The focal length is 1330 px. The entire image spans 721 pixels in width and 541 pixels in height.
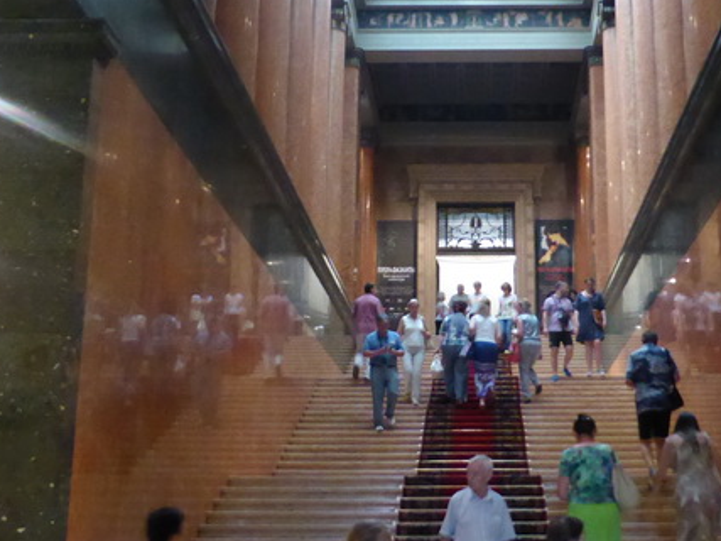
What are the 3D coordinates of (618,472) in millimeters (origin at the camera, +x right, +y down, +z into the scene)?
(1621, 1261, 8302)

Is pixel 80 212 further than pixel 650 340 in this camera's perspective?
No

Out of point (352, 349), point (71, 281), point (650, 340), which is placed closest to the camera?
point (71, 281)

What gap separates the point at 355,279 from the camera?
27.3m

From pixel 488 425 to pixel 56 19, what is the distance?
7.20 metres

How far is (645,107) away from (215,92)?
7.94 metres

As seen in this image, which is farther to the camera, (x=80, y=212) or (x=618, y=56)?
(x=618, y=56)

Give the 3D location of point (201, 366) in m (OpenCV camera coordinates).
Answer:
(-1.29, 0.78, 11.13)

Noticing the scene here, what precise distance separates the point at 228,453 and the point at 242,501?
642 millimetres

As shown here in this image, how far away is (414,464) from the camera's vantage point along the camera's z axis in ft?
41.1

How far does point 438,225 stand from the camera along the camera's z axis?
109 feet

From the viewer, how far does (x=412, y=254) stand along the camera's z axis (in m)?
33.0

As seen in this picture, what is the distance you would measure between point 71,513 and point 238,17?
6.96 m

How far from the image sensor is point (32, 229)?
26.1 ft

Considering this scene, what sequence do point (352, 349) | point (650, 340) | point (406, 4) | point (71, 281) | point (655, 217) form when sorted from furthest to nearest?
point (406, 4)
point (352, 349)
point (655, 217)
point (650, 340)
point (71, 281)

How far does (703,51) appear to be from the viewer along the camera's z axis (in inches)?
493

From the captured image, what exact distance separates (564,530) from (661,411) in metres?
5.42

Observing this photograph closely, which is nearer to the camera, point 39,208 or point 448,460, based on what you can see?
point 39,208

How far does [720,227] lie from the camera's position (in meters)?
11.5

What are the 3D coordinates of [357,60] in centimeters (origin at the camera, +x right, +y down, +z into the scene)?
(-6, -410, 2577)

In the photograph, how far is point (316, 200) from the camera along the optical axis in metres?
20.0

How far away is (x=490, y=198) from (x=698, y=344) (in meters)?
20.6

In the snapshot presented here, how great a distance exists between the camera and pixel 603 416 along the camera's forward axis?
14201 mm
